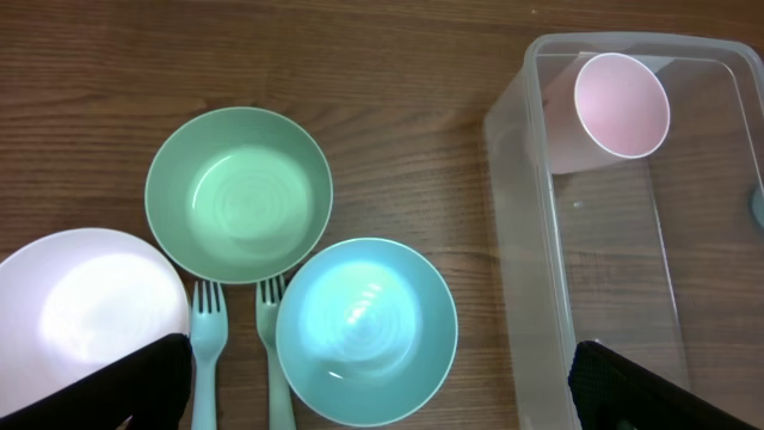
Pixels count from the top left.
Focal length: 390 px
Question: Is the pixel column number of the container at 629,238 lower than that of the image's centre column?
Answer: no

Question: If the green cup were pushed directly toward the centre of the photo, which way would it move in the image, right or left?
Answer: right

